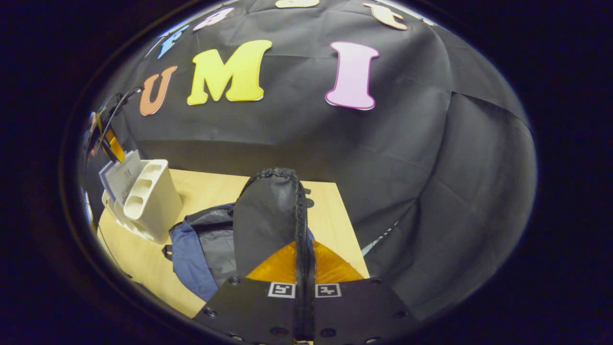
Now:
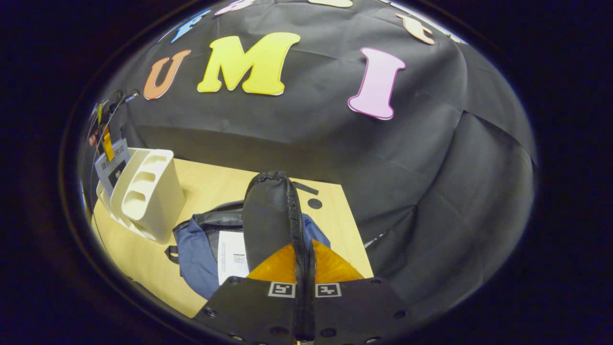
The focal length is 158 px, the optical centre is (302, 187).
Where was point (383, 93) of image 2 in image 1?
[360, 83]
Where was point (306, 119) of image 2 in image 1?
[288, 119]
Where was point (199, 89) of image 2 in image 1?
[189, 102]
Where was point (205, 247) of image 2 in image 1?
[196, 245]
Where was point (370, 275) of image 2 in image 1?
[369, 275]
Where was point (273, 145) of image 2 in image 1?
[261, 148]
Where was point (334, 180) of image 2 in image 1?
[328, 178]
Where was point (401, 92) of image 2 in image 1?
[380, 80]
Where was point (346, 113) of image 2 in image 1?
[326, 108]
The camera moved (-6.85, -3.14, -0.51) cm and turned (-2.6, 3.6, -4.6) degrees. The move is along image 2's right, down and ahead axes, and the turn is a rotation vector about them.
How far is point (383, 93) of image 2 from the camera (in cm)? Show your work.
In image 1: (360, 83)
Lens distortion: too large to triangulate
Depth ≈ 38.2 cm
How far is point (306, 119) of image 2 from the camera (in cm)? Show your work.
In image 1: (288, 119)
Lens distortion: too large to triangulate
Depth ≈ 47.6 cm
